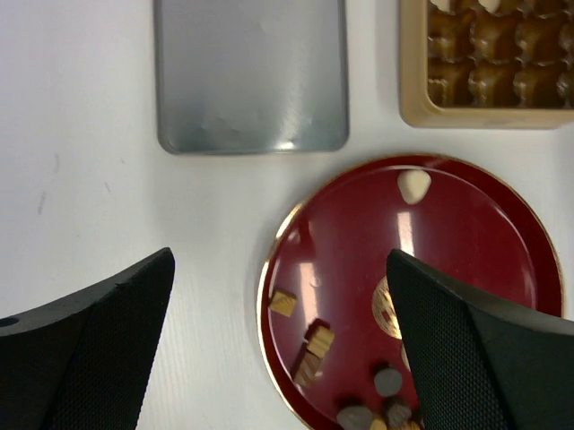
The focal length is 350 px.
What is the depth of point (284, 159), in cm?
35.0
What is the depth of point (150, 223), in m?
0.344
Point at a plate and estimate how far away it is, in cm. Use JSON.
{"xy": [473, 228], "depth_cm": 35.8}
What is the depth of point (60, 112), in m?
0.339
